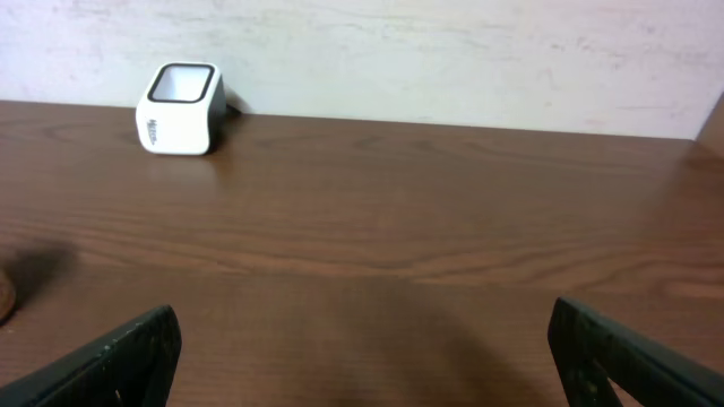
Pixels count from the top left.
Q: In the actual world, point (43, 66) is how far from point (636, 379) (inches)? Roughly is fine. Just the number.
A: 30
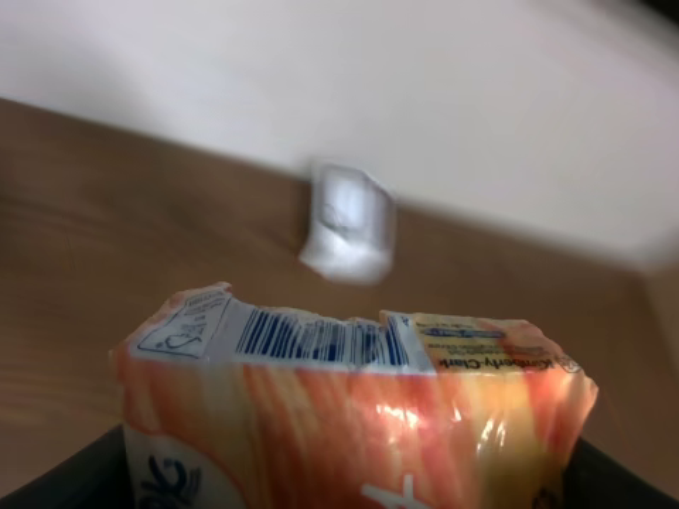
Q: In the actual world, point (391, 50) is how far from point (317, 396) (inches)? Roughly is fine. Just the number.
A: 20
